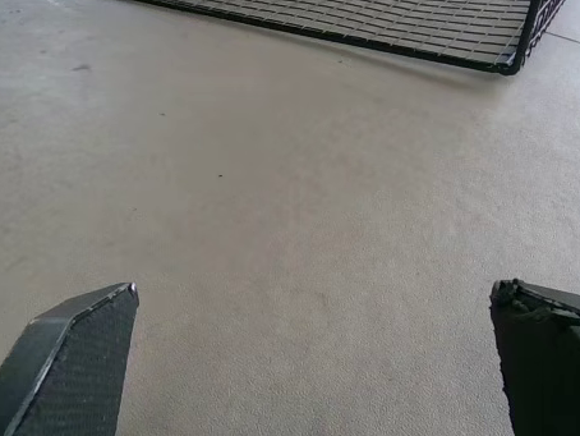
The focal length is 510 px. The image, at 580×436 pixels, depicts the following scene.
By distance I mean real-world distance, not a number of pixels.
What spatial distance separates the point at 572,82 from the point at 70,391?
256mm

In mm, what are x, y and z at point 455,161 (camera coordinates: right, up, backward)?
(63, 21, -195)

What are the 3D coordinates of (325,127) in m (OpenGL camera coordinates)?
(0.015, 0.038, -0.214)

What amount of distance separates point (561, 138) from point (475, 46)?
3.50 inches

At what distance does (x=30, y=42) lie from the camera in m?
0.278

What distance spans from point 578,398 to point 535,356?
1.2 centimetres

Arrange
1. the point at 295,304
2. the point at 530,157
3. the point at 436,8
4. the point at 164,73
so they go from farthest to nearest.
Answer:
the point at 436,8 > the point at 164,73 > the point at 530,157 > the point at 295,304

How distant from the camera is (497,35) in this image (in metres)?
0.285

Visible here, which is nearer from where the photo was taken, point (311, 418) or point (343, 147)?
point (311, 418)

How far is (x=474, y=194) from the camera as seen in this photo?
180mm

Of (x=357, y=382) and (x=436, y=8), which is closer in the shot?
(x=357, y=382)

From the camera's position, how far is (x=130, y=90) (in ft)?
0.777

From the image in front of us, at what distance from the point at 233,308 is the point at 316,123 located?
0.340ft

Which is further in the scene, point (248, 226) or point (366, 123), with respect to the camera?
point (366, 123)

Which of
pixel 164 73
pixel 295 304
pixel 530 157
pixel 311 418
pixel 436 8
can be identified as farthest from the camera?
pixel 436 8

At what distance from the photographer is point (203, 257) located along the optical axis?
15.5 centimetres

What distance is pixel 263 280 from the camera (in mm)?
149

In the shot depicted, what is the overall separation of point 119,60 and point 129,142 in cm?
7.9

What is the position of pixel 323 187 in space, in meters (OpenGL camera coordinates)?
(0.012, 0.011, -0.183)

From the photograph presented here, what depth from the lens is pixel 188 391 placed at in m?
0.120

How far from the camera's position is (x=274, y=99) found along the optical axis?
0.231 meters

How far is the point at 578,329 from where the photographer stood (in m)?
0.074

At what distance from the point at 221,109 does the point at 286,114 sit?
0.029 metres
